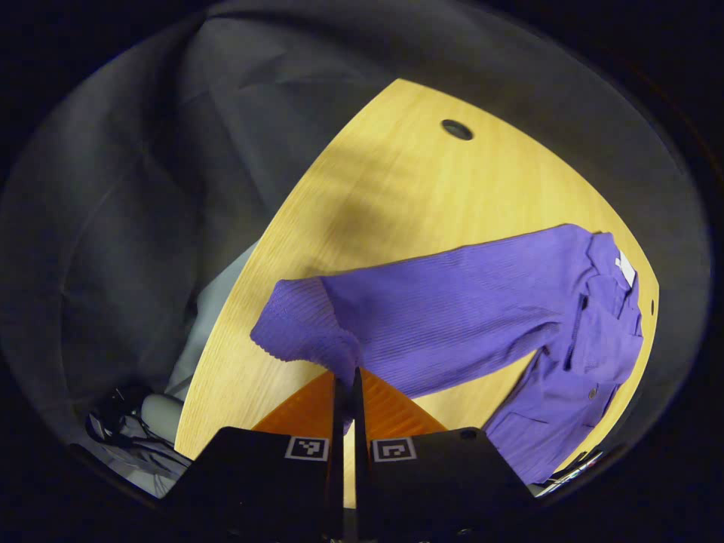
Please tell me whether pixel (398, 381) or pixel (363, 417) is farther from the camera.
Pixel (398, 381).

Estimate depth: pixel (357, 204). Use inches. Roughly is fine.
10 inches.

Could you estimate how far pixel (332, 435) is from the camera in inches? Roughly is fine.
3 inches.

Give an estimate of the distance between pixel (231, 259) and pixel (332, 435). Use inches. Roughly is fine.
38 inches.

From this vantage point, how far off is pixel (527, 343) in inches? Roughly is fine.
9 inches.

